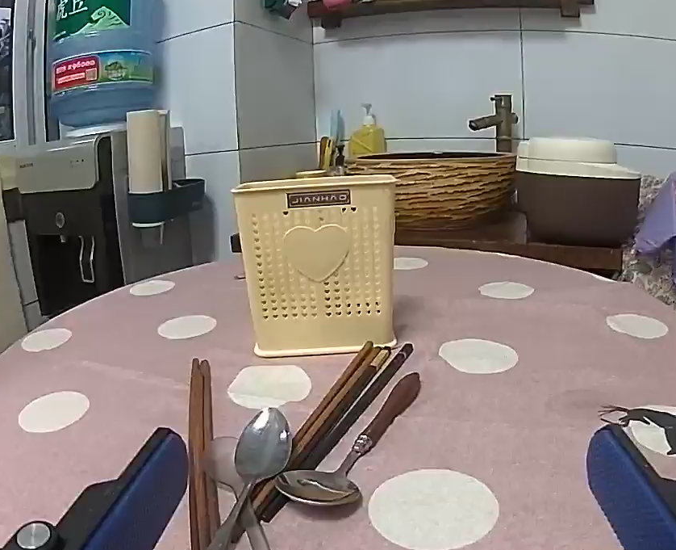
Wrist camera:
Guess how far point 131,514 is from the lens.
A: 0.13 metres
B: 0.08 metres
B
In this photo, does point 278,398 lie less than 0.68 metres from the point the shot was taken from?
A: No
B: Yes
B
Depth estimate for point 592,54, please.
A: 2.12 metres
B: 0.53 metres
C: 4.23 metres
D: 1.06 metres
D
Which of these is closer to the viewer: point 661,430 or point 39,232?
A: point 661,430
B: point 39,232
A
